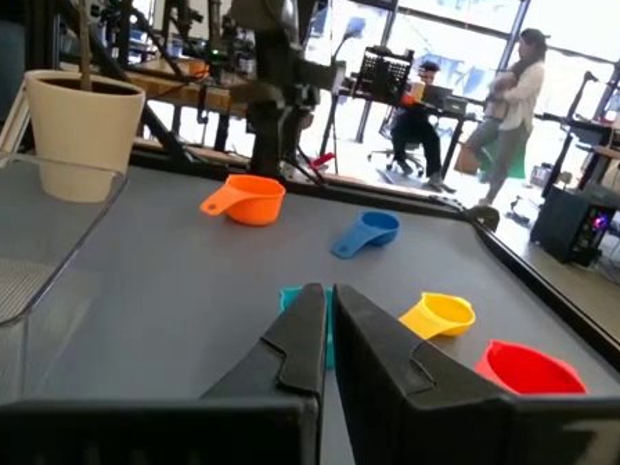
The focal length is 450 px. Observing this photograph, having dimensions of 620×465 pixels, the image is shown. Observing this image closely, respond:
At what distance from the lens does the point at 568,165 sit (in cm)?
405.3

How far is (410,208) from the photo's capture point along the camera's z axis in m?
0.835

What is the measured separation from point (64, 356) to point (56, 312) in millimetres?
51

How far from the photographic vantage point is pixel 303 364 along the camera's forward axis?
0.067 m

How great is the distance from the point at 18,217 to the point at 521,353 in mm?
467

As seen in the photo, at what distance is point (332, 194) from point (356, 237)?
8.01 inches

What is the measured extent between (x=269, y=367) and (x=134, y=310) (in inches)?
13.42

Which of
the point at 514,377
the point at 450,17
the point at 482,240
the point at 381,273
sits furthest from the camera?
the point at 450,17

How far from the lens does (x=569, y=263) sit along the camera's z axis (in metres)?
3.685

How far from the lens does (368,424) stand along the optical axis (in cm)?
7.7

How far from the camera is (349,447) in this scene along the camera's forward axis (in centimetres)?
30.7

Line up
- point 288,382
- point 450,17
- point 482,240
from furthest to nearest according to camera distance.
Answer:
1. point 450,17
2. point 482,240
3. point 288,382

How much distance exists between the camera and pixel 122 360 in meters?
0.321

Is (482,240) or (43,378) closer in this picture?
(43,378)

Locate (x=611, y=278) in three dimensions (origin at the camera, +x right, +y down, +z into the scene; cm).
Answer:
(234.6, 36.2, 357.8)

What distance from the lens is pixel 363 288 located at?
1.663ft

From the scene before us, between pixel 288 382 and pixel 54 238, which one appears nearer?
pixel 288 382

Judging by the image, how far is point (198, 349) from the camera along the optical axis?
35.2 centimetres

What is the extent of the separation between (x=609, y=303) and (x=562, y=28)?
2.795 metres

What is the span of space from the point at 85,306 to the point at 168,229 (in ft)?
0.552

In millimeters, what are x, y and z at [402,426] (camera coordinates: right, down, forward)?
(13, 27, 62)

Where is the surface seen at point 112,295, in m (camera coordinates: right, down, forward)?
(-0.171, 0.055, 0.384)

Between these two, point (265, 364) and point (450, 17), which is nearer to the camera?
point (265, 364)
